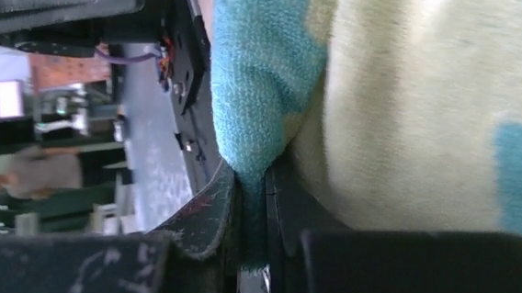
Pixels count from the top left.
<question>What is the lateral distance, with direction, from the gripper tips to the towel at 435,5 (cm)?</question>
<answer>I'd say 4.4 cm to the right.</answer>
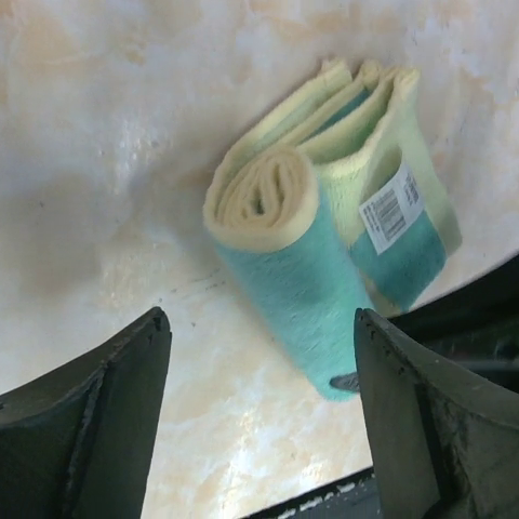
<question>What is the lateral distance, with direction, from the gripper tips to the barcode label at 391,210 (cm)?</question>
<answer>I'd say 6.1 cm to the right.</answer>
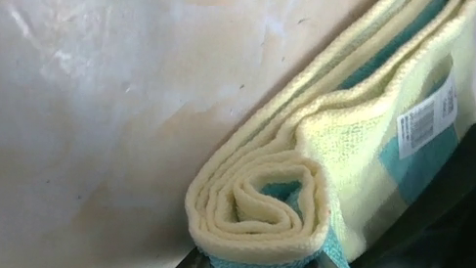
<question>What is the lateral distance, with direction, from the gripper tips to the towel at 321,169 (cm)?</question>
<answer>I'd say 1.9 cm to the right.</answer>
